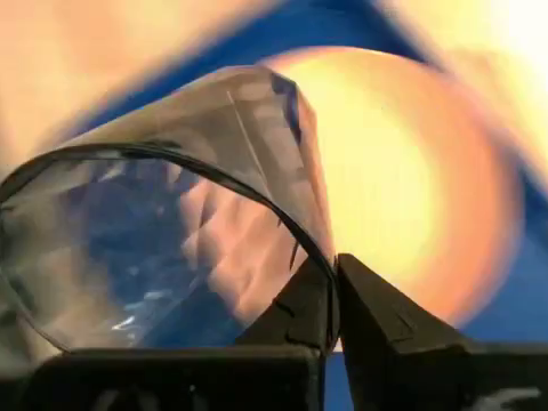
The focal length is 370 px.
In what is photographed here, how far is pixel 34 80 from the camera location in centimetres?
35.7

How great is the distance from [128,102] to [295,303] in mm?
325

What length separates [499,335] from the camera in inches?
11.76

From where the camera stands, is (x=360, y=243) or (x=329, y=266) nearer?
(x=329, y=266)

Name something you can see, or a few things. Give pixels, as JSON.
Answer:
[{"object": "clear faceted cup", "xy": [153, 228]}]

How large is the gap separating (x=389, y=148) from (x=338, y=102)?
2.50 inches

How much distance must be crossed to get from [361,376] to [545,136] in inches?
14.46

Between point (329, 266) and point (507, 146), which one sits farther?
point (507, 146)

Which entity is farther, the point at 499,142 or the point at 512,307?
the point at 499,142

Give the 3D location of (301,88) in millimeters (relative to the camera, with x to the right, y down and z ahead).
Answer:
(26, -107, 337)

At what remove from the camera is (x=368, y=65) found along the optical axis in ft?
1.066

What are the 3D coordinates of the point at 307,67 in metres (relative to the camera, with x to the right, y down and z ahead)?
(0.031, -0.124, 0.332)

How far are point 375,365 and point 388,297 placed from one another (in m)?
0.016

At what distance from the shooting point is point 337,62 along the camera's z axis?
32.8 centimetres

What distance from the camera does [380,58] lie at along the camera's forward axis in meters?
0.323

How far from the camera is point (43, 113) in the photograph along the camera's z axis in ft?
1.148

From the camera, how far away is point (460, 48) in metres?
0.354

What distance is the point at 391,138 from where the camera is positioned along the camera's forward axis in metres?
0.331
